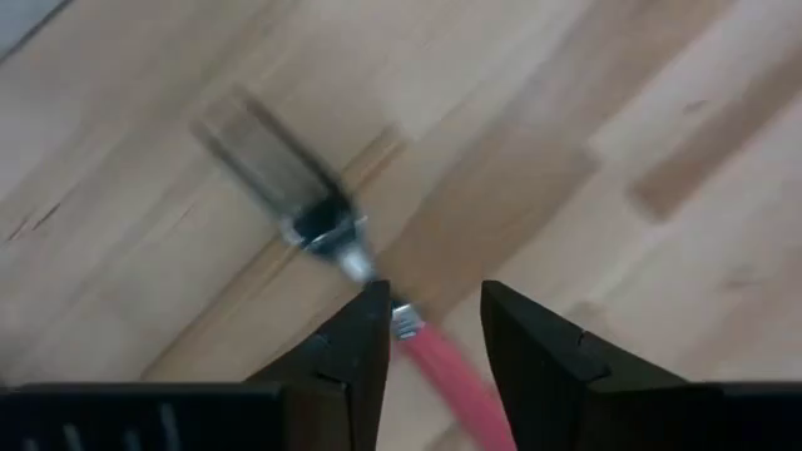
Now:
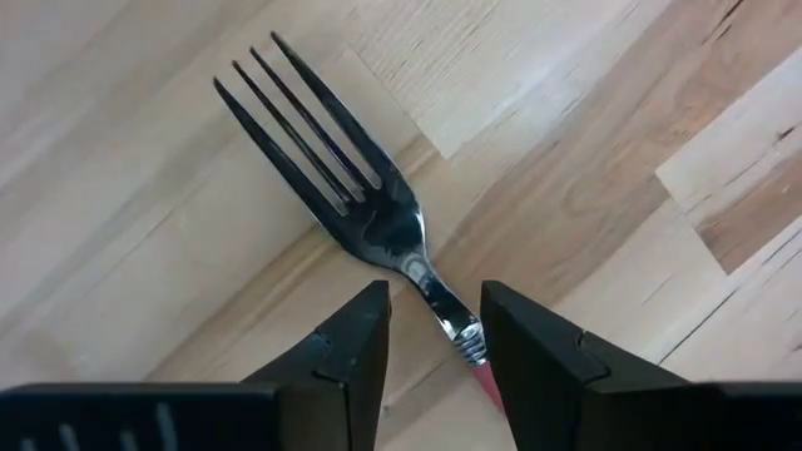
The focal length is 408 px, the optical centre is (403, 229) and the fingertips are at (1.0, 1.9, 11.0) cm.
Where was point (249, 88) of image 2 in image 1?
[229, 129]
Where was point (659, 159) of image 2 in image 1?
[591, 131]
